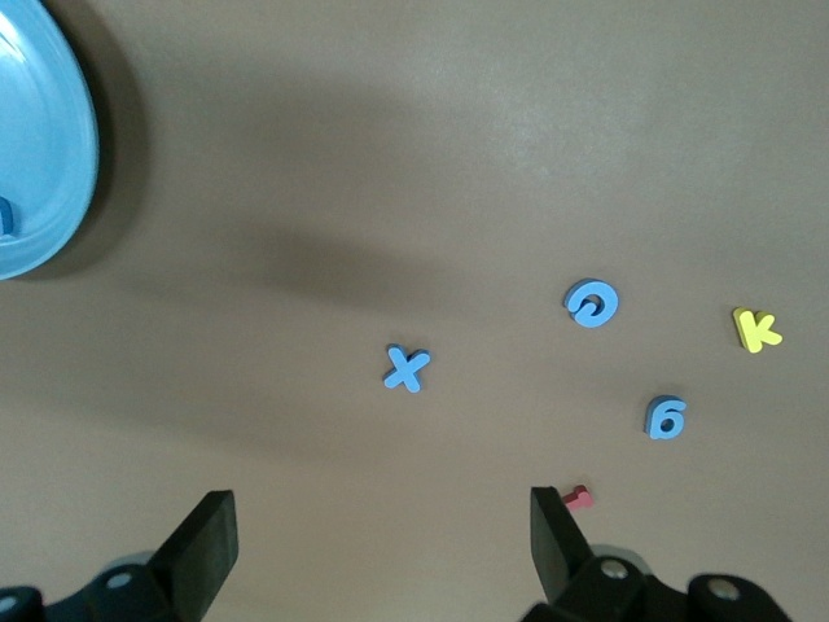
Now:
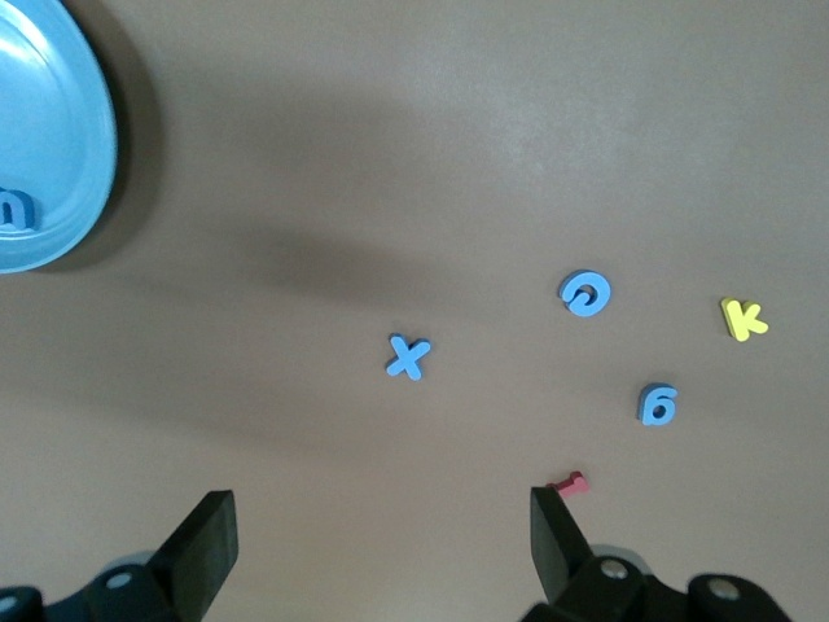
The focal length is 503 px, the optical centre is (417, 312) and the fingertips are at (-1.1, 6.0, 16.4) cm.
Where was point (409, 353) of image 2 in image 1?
[408, 365]
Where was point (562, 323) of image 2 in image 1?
[567, 334]
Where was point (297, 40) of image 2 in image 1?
[289, 37]
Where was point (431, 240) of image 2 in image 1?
[431, 247]
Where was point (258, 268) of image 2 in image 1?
[251, 275]
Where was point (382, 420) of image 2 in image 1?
[380, 432]
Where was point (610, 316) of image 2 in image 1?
[617, 327]
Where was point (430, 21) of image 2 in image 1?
[430, 17]
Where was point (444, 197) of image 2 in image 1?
[445, 202]
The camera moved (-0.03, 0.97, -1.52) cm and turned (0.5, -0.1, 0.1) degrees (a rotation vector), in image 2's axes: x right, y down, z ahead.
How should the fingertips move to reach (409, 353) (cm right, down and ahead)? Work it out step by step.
In image 1: (408, 365)
Lens distortion: small
Corrected for the turn = (408, 365) rotated by (-0.5, 0.1, -0.1) degrees = (409, 369)
Disparity in y = 369 − 353 = 16 px
Pixels from centre = 369 − 312 = 57 px
Depth = (focal length × move down − pixels from centre × move ahead) ÷ disparity = (503 × 0.97 − 57 × (-1.52)) ÷ 16 = (487.91 − (-86.64)) ÷ 16 = 574.55 ÷ 16 = 35.9 cm
Right of the camera = (x − centre x) × depth ÷ focal length = (409 − 417) × 35.9 ÷ 503 = -0.6 cm
Down from the camera = (y − centre y) × depth ÷ focal length = (353 − 312) × 35.9 ÷ 503 = 2.9 cm
From the fingertips = (right, down, depth) − fingertips = (-0.6, 2.9, 35.9) − (-1.1, 6.0, 16.4) = (0.5, -3.1, 19.5) cm
Is that point where the fingertips would close? no
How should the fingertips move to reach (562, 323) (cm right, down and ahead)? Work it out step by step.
In image 1: (567, 334)
Lens distortion: small
Corrected for the turn = (567, 334) rotated by (-0.5, 0.1, -0.1) degrees = (568, 338)
Disparity in y = 338 − 323 = 15 px
Pixels from centre = 338 − 312 = 26 px
Depth = (focal length × move down − pixels from centre × move ahead) ÷ disparity = (503 × 0.97 − 26 × (-1.52)) ÷ 15 = (487.91 − (-39.52)) ÷ 15 = 527.43 ÷ 15 = 35.2 cm
Right of the camera = (x − centre x) × depth ÷ focal length = (562 − 417) × 35.2 ÷ 503 = 10.1 cm
Down from the camera = (y − centre y) × depth ÷ focal length = (323 − 312) × 35.2 ÷ 503 = 0.8 cm
From the fingertips = (right, down, depth) − fingertips = (10.1, 0.8, 35.2) − (-1.1, 6.0, 16.4) = (11.2, -5.2, 18.8) cm
Is that point where the fingertips would close? no
